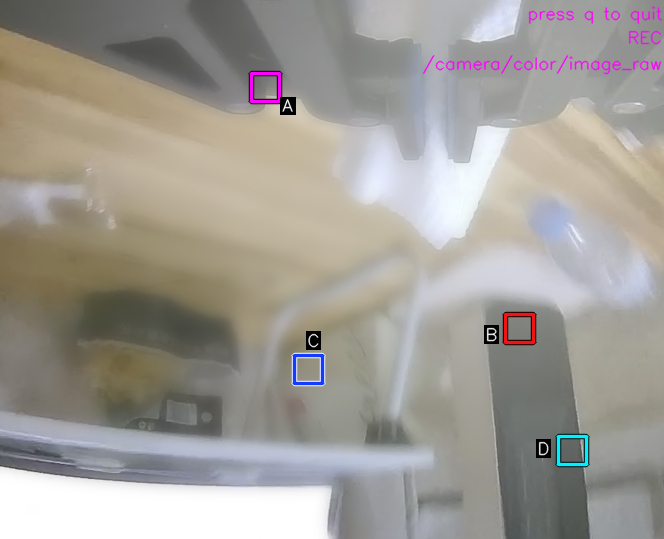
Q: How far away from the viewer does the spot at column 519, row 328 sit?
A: Approximately 57.0 centimeters.
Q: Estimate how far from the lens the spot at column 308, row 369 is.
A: Approximately 78.5 centimeters.
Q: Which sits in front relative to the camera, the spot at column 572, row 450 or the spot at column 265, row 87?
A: The spot at column 265, row 87.
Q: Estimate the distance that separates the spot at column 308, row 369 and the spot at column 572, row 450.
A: Approximately 38.1 centimeters.
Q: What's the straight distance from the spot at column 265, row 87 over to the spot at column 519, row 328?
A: Approximately 53.3 centimeters.
